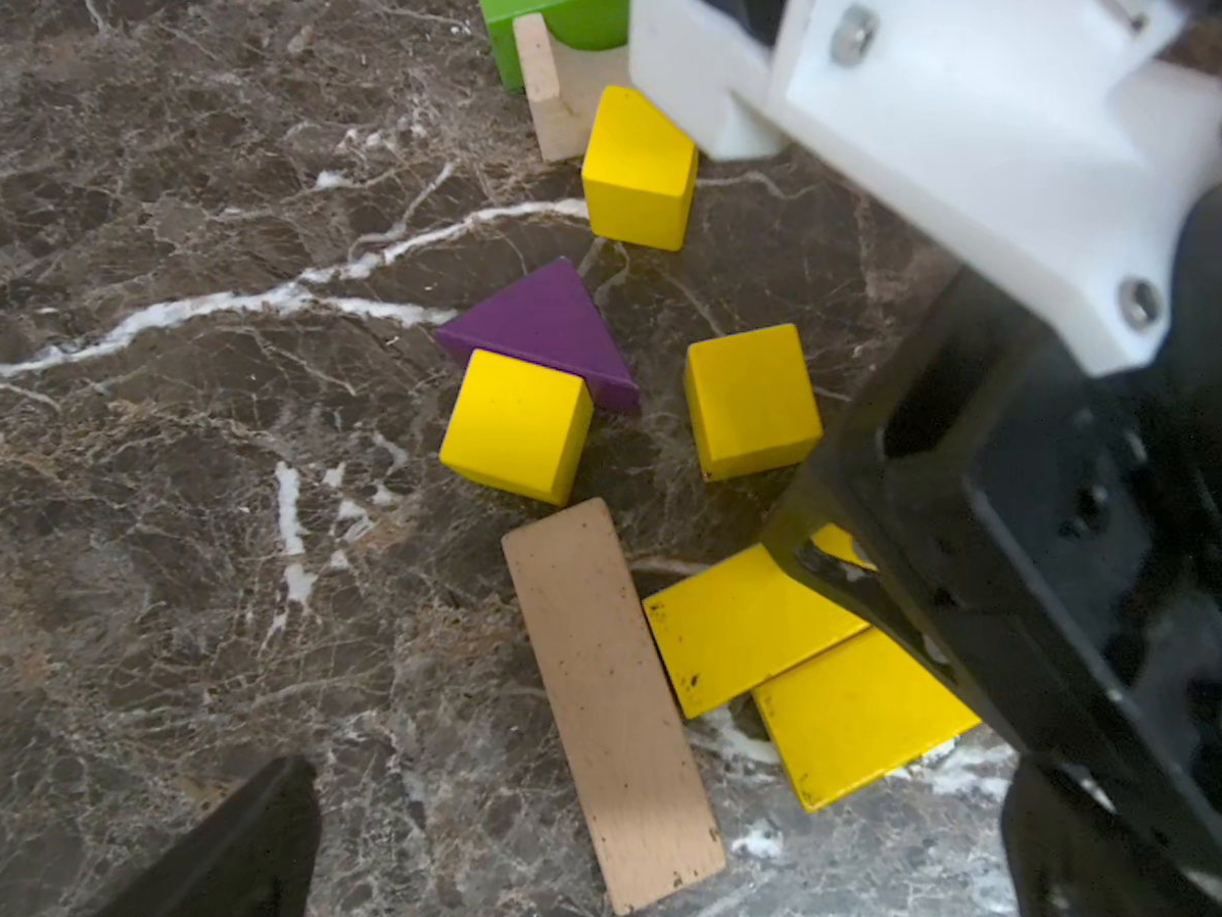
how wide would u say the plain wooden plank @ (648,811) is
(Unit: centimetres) 2.9
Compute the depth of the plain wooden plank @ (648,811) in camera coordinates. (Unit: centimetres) 16.7
